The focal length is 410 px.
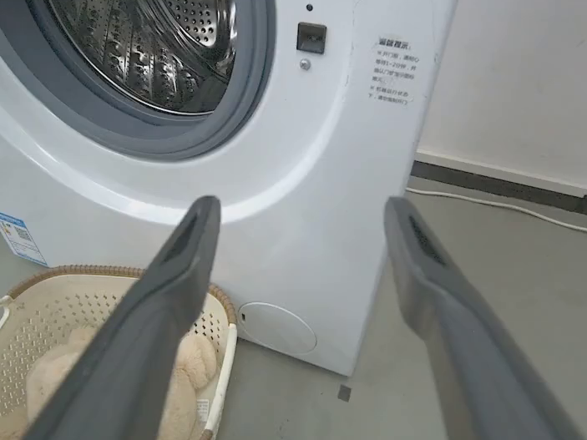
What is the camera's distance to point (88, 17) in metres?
0.534

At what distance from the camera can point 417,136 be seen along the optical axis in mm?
335

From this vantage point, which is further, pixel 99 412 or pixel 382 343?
pixel 382 343

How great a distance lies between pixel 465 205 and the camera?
3.060ft

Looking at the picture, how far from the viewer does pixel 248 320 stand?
1.937ft

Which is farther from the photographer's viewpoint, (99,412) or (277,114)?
(277,114)

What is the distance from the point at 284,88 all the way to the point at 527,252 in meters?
0.691

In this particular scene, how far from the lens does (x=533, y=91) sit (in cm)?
81.3

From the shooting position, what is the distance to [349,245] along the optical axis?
1.414 feet

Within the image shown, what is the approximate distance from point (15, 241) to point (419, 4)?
722mm

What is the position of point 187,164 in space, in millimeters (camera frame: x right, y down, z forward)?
(-120, -64, 469)

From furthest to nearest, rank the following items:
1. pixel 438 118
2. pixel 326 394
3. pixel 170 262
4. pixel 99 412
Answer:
pixel 438 118
pixel 326 394
pixel 170 262
pixel 99 412

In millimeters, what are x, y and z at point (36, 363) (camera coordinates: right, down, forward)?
(-327, 182, 521)

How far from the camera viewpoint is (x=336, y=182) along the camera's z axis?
387 millimetres

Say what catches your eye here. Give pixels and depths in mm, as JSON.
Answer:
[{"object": "basket", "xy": [18, 356], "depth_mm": 545}]

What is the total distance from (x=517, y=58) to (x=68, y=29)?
77.7 centimetres

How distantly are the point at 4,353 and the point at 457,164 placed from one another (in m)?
0.909

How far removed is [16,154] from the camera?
53.9cm
